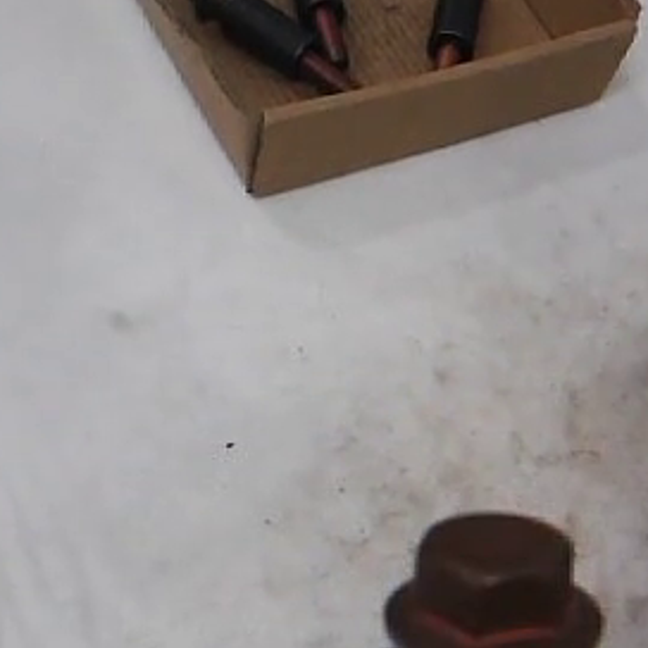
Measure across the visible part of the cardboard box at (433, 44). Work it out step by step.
Real span ~ 16.8 cm
Edge pixels: (163, 44), (630, 44)
Apparent span = 630 - 163 = 467 px
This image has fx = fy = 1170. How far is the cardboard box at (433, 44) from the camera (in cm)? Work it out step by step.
Depth = focal length * real span / apparent span = 1170 * 16.8 / 467 = 42.1 cm
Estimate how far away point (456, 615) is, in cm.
10.5
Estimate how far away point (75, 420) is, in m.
0.348
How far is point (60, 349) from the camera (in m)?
0.358
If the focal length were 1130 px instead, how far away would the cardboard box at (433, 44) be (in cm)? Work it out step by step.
Depth = focal length * real span / apparent span = 1130 * 16.8 / 467 = 40.7 cm
